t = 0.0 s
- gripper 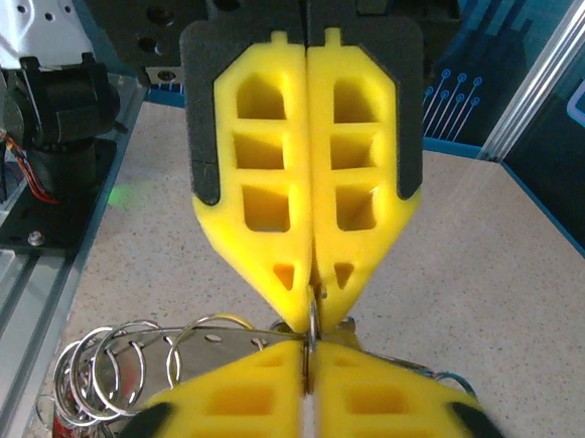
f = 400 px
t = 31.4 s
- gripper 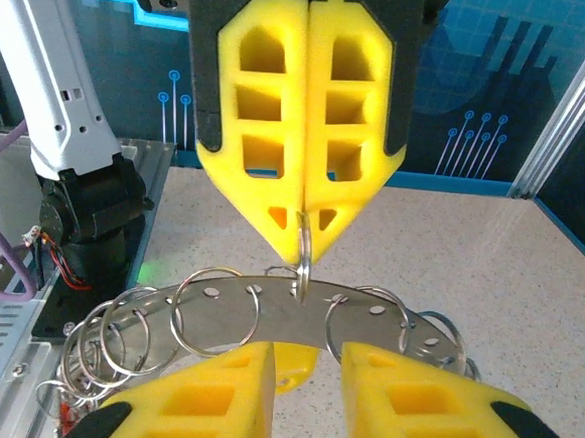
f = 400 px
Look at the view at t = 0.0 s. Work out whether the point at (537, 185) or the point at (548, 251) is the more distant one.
the point at (537, 185)
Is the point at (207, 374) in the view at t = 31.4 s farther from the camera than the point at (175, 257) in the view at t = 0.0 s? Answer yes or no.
no
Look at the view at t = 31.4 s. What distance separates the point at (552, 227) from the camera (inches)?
28.1 inches
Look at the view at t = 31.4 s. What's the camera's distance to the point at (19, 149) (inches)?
24.9 inches
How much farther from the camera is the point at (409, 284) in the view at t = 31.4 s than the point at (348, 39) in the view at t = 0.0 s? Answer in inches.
17.6 inches
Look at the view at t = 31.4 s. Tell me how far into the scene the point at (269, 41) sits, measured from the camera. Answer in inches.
3.5 inches
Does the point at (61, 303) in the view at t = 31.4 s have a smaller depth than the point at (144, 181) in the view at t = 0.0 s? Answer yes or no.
yes
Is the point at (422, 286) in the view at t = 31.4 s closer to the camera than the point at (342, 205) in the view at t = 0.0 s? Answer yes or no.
no
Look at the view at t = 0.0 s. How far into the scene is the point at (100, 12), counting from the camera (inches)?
3.8 inches
